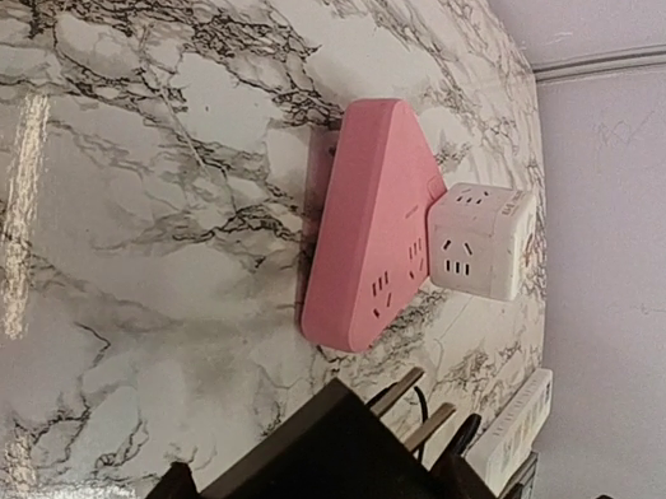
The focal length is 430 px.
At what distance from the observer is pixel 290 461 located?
0.08 meters

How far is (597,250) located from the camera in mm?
665

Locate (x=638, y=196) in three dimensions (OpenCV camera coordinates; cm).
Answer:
(53.6, -9.5, 62.2)

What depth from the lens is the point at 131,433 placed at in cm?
14.8

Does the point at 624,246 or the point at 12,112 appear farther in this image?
the point at 624,246

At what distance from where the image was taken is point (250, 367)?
19.8cm

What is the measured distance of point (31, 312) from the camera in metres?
0.12

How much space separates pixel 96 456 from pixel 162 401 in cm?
3.7

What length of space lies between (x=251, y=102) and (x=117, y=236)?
96mm

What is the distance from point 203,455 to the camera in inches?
6.82

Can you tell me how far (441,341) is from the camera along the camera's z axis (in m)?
0.35

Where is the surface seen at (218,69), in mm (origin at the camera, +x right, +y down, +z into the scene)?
(-54, -86, 188)

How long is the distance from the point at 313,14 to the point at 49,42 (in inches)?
6.48

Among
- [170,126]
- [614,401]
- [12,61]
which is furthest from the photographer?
[614,401]

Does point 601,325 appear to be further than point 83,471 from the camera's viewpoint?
Yes

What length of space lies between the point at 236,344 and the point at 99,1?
0.16m

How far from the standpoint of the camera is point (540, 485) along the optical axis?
2.186ft

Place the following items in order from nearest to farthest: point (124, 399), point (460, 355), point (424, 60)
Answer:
point (124, 399) → point (424, 60) → point (460, 355)

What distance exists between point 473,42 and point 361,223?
37.7 cm

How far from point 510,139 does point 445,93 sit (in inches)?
8.15

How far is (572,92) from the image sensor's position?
2.321ft

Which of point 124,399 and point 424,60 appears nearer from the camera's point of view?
point 124,399

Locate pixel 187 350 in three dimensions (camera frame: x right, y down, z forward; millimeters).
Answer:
(-62, 43, 172)
